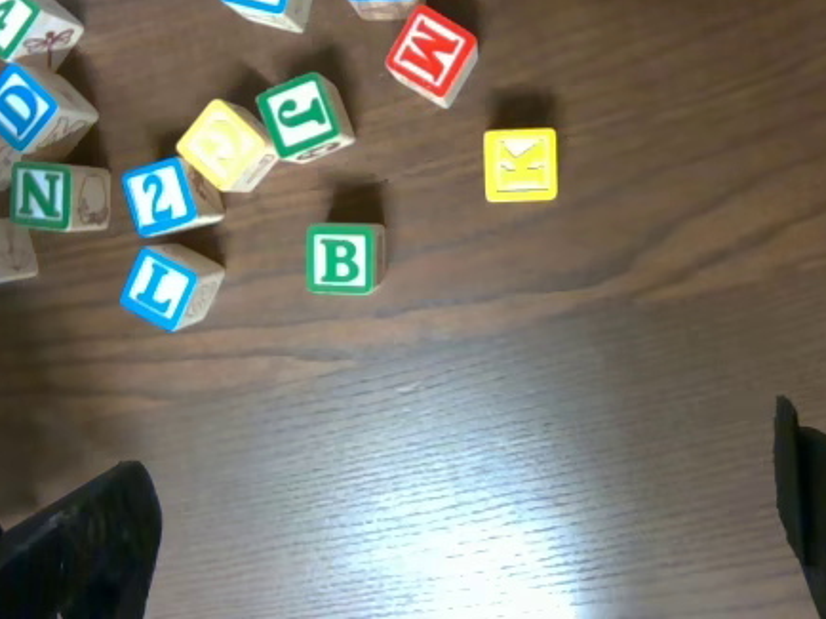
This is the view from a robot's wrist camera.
est. distance the block @ (170,294) to the yellow cube @ (223,145): 0.072 metres
the yellow cube @ (223,145) width, estimated: 0.037 metres
the block @ (170,294) depth estimate: 0.282 metres
